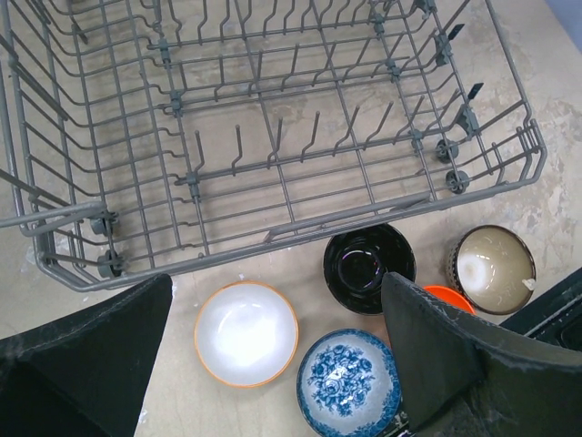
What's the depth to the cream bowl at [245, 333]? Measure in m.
roughly 0.423m

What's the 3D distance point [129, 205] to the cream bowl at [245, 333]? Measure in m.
roughly 0.216m

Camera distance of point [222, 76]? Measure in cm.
roughly 48.9cm

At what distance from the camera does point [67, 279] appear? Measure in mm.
roughly 277mm

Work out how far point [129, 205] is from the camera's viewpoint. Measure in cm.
roughly 44.4cm

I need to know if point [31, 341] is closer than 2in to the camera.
nope

